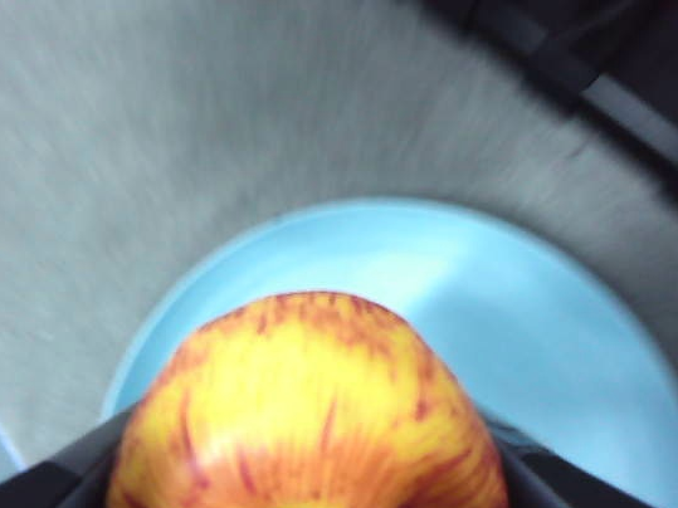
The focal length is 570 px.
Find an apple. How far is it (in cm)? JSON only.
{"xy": [303, 428], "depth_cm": 7.7}
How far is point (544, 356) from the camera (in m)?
0.200
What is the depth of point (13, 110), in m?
0.278
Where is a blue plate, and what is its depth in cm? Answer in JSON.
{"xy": [539, 340], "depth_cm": 20.0}
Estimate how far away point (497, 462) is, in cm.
9.3
